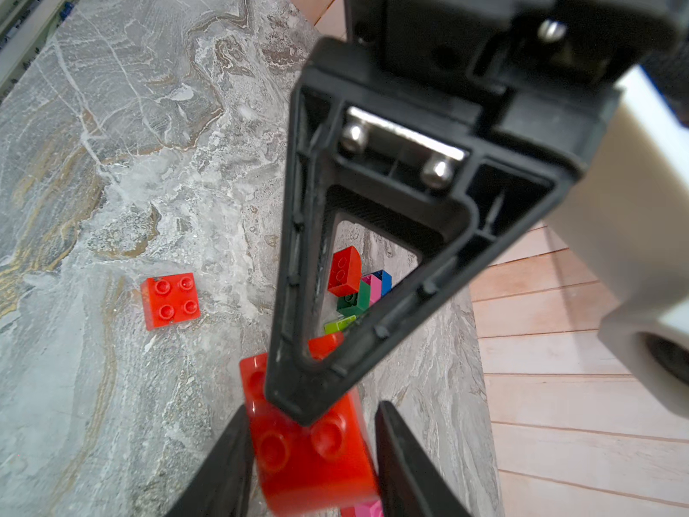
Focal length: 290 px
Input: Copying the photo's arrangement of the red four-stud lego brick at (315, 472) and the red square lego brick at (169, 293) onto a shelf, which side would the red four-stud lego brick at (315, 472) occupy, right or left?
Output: Right
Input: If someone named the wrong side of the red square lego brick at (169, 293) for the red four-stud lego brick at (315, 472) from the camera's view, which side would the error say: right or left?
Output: Left
